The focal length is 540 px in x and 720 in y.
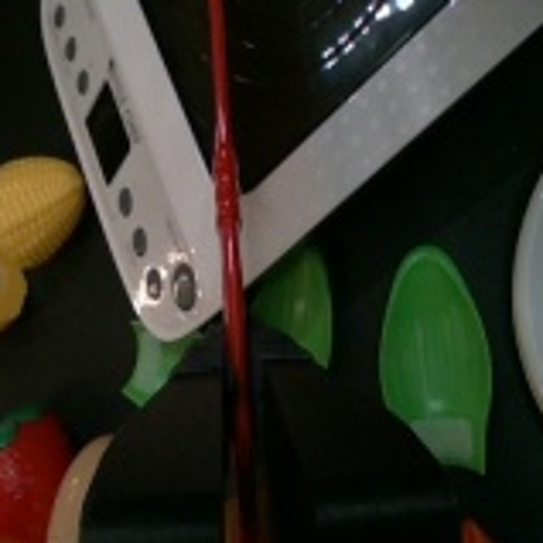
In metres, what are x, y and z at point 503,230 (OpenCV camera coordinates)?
(0.077, -0.010, 0.188)

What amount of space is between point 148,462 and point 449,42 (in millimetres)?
135

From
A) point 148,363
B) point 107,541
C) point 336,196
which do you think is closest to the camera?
point 107,541

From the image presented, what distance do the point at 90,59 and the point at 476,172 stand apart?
15.9cm

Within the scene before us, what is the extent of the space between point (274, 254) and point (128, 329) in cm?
9.4

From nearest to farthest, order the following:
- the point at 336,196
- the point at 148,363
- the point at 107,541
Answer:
the point at 107,541, the point at 336,196, the point at 148,363

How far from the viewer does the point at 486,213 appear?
190 millimetres

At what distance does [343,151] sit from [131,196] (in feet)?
0.290

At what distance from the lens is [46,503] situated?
0.211 metres

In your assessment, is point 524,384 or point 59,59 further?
point 59,59

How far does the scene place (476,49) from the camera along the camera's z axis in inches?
6.50

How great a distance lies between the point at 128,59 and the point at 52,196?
61 mm

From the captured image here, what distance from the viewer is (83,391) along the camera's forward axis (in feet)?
0.814

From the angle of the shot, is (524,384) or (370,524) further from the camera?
(524,384)

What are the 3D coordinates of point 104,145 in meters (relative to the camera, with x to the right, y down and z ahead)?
(-0.072, -0.041, 0.224)

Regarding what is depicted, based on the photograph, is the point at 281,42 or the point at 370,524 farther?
the point at 281,42

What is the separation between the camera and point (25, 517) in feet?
0.687

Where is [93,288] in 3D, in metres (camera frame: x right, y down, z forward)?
(-0.086, 0.006, 0.251)

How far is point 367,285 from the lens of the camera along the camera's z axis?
20.2cm

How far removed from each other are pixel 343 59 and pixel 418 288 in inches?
2.39

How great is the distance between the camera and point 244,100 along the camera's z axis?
0.190 m

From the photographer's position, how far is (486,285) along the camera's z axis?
18.8cm

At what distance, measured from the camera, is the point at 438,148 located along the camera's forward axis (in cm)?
19.7
